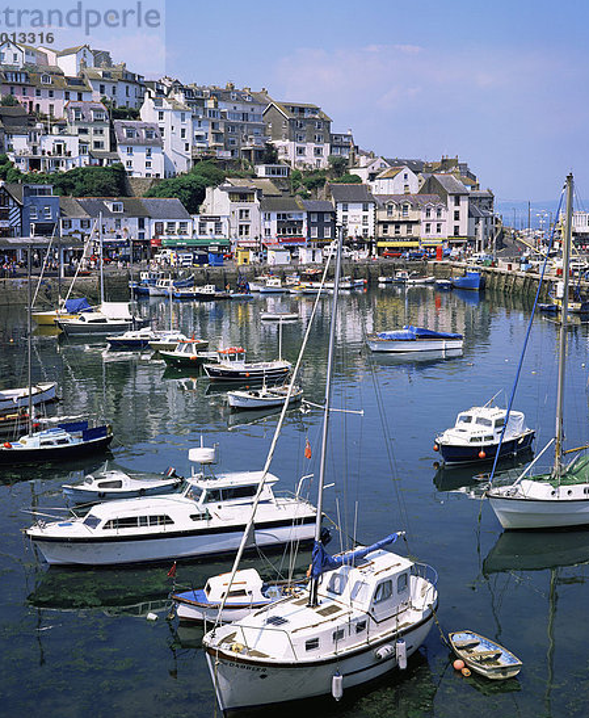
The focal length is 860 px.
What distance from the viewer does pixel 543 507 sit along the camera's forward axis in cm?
2937

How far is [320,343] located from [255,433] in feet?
99.2

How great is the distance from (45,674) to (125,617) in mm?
3309

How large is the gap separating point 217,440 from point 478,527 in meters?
15.7

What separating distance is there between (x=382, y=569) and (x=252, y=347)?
50749mm

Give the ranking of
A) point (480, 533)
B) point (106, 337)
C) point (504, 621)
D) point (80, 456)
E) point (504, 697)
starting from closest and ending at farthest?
point (504, 697) < point (504, 621) < point (480, 533) < point (80, 456) < point (106, 337)

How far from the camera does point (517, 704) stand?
19.9 meters

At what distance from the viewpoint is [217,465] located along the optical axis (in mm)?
37615

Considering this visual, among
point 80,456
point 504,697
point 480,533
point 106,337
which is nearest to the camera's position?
point 504,697

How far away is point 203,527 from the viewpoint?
2700 cm

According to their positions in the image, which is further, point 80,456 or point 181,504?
point 80,456

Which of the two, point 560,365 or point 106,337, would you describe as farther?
point 106,337

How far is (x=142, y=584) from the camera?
26.0m

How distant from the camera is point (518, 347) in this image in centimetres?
7110

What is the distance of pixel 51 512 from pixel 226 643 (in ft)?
49.7

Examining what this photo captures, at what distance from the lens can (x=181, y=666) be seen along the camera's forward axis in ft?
70.2

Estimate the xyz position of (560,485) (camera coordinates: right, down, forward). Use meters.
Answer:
(9.19, 4.35, 29.64)

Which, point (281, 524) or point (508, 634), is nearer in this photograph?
point (508, 634)

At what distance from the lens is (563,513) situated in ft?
97.2

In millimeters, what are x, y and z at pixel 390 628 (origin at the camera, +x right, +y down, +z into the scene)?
(2307, 6481, 20631)

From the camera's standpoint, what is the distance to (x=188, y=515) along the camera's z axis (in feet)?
89.4

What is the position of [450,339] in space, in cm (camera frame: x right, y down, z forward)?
(1243, -156, 6852)

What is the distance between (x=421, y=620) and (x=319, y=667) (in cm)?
324
